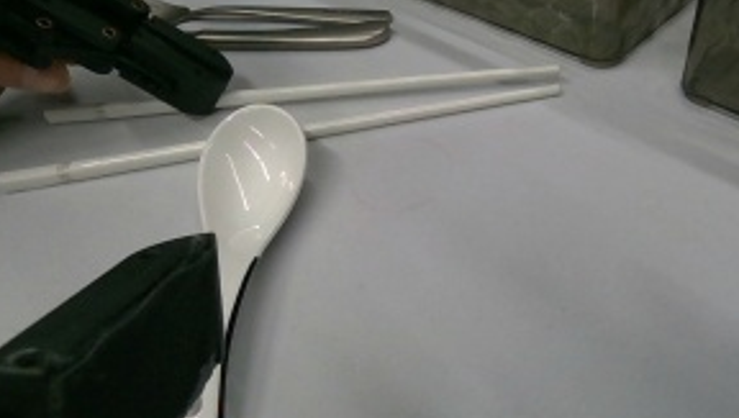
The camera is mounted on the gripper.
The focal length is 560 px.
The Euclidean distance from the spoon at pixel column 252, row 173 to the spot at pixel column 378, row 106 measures 2.6 inches.
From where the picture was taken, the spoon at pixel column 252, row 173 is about 8.4 inches away.
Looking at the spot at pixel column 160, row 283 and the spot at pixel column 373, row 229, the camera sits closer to the spot at pixel column 160, row 283.
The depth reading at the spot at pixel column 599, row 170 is 7.5 inches.
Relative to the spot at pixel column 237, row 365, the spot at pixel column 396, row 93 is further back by 2.9 inches.
